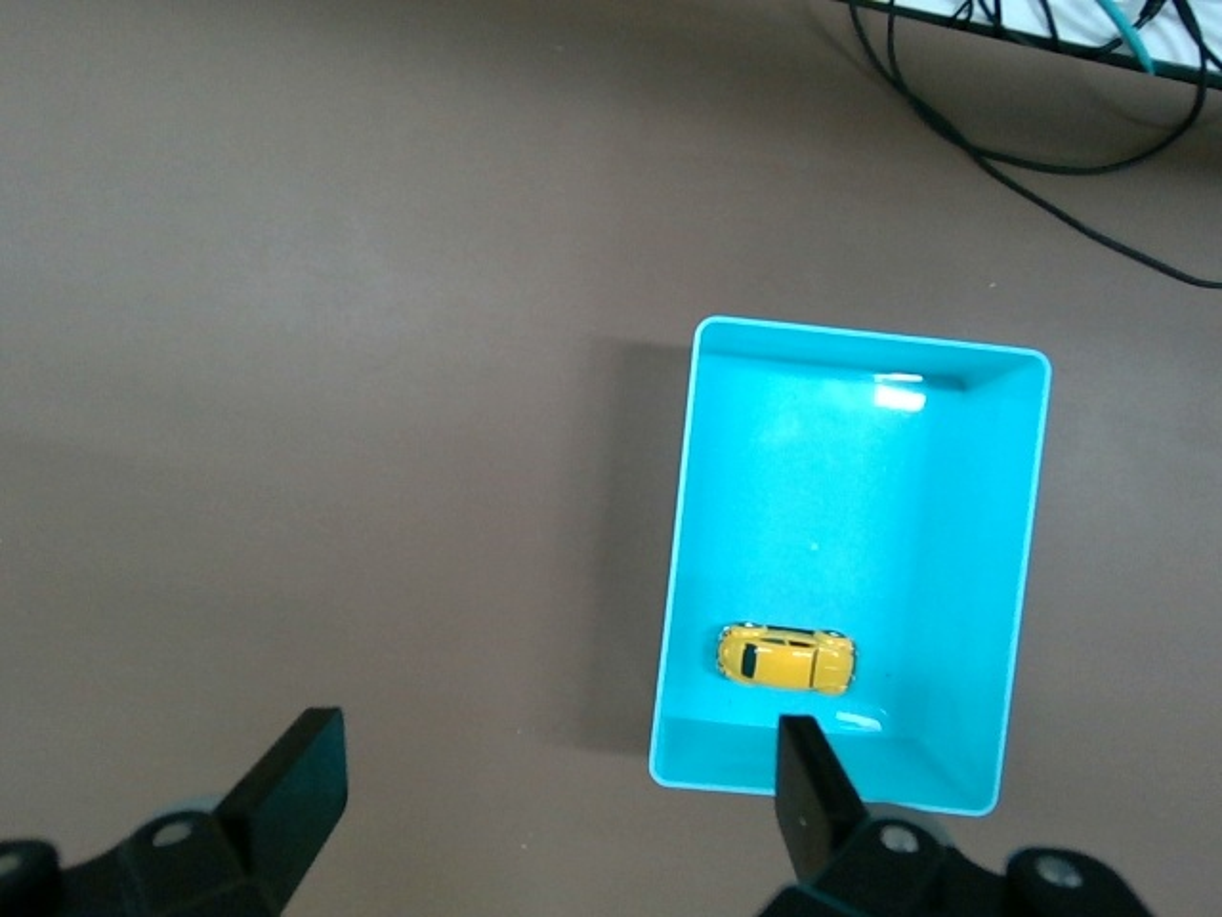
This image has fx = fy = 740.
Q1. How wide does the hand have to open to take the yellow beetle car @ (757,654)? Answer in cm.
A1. 4.3 cm.

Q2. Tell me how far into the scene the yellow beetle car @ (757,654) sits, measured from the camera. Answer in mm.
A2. 566 mm.

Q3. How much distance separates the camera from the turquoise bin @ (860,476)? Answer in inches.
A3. 23.2 in.

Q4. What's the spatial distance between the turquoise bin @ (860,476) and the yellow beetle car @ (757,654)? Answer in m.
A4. 0.163 m.

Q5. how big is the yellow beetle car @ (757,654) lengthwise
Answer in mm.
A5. 106 mm.

